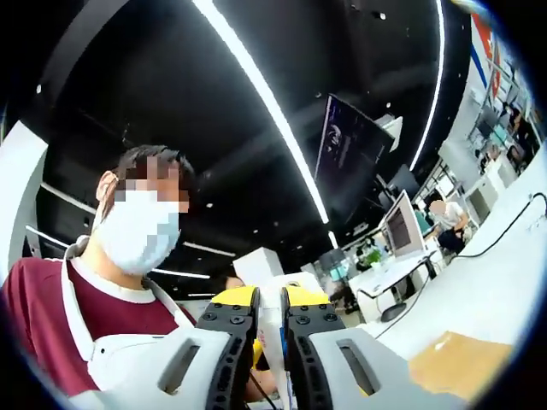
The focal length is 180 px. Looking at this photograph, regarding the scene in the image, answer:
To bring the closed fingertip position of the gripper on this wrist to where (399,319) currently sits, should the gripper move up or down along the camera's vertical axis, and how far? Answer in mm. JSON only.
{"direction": "down", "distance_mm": 271}

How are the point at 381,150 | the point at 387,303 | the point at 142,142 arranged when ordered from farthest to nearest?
the point at 142,142
the point at 387,303
the point at 381,150

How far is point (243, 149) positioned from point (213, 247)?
105.01 inches

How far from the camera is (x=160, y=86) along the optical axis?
143.6cm

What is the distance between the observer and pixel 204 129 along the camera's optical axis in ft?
7.000

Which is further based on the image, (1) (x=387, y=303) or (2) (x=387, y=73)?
(2) (x=387, y=73)

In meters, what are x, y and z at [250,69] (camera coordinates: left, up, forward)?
(0.176, 1.181, 1.234)

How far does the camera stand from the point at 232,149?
2544 millimetres

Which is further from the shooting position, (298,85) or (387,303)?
(298,85)

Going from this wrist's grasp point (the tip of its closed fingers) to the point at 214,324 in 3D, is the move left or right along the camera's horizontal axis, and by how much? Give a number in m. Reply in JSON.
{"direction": "left", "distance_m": 0.036}

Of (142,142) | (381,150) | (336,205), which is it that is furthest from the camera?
(142,142)

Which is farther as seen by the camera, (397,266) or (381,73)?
(381,73)

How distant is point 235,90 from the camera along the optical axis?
1.835 m

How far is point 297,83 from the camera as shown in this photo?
2.018 m

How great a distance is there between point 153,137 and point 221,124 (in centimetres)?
96.6

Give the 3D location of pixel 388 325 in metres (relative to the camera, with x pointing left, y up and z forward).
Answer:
(-0.335, -0.344, 0.346)

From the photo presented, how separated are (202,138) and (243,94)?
0.815m

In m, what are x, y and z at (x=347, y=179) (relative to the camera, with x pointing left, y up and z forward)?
(-0.376, 0.127, 0.829)

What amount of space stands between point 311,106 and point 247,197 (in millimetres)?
1957

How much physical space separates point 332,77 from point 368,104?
839mm

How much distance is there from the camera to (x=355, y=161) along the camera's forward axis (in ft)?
2.362

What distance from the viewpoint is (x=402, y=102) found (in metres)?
2.391

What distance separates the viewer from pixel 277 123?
1851 millimetres

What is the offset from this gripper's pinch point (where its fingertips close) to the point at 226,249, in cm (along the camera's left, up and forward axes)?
(117.1, -110.7, 440.5)

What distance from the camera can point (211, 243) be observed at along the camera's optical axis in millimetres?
4090

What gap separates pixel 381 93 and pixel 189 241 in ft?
15.979

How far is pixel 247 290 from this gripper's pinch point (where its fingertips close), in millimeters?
39
